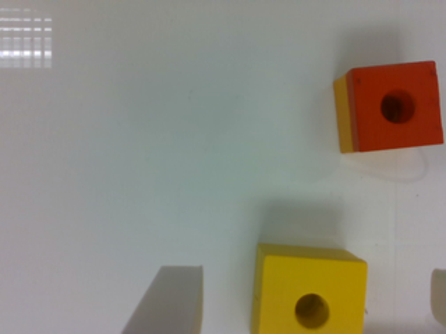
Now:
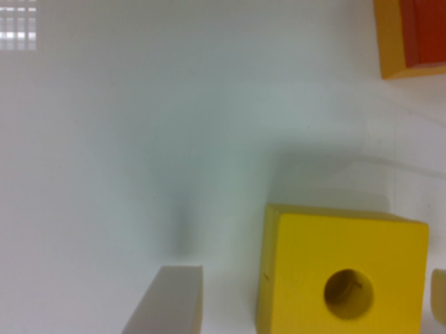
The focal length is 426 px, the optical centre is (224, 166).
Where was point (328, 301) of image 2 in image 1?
[298, 315]
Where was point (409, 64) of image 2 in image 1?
[354, 149]
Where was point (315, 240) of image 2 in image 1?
[289, 273]
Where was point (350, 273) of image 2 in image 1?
[315, 295]
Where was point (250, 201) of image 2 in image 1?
[245, 241]
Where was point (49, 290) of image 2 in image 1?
[100, 305]
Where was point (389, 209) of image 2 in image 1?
[347, 247]
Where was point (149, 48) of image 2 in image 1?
[174, 132]
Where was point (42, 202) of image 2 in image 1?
[96, 242]
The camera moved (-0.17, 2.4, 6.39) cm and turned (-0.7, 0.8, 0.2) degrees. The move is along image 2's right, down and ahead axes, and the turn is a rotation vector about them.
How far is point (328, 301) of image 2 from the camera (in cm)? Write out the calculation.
In image 1: (298, 315)
Lens distortion: small
With the camera's turn undone = (298, 315) rotated by (0.7, -0.8, -0.2) degrees = (292, 309)
Parallax in x = 292 - 328 = -36 px
Pixels from centre = 292 - 224 = 68 px
Depth = (focal length · move right - pixels from centre · move ahead) / parallax = (426 · (-0.17) - 68 · 6.39) / (-36) = (-72.42 - 434.52) / (-36) = -506.94 / (-36) = 14.1 cm
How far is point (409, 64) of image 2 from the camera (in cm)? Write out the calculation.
In image 1: (354, 149)
Lens distortion: small
With the camera's turn undone = (354, 149) rotated by (0.7, -0.8, -0.2) degrees = (348, 143)
Parallax in y = 143 - 64 = 79 px
Pixels from centre = 143 - 166 = -23 px
Depth = (focal length · move down - pixels from centre · move ahead) / parallax = (426 · 2.4 - (-23) · 6.39) / 79 = (1022.4 - (-146.97)) / 79 = 1169.37 / 79 = 14.8 cm
